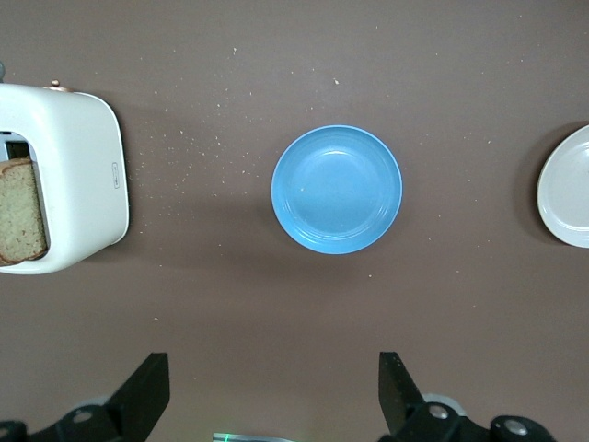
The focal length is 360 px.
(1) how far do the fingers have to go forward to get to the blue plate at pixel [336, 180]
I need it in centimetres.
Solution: 40.0cm
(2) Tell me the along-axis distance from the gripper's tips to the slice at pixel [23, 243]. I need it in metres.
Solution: 0.231m
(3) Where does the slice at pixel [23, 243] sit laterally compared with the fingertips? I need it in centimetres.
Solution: left 29.5cm
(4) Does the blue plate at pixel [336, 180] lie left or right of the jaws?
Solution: right
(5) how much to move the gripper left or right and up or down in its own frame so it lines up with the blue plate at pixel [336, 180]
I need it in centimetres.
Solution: right 6.9cm and up 9.7cm
